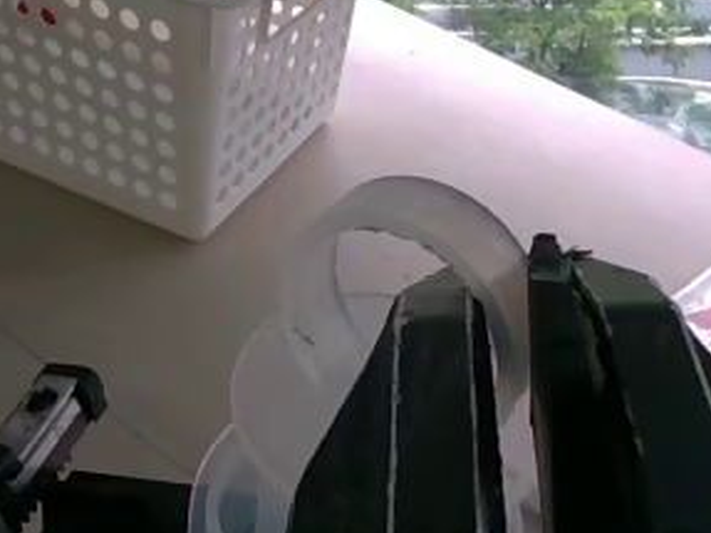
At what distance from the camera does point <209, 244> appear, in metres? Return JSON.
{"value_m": 0.502}
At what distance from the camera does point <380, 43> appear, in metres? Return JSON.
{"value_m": 0.676}
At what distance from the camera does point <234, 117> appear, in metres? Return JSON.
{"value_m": 0.457}
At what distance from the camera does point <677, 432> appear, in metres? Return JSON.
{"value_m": 0.066}
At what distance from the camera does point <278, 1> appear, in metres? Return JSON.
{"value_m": 0.435}
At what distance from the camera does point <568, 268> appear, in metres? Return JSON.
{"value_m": 0.089}
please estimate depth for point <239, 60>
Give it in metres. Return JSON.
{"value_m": 0.437}
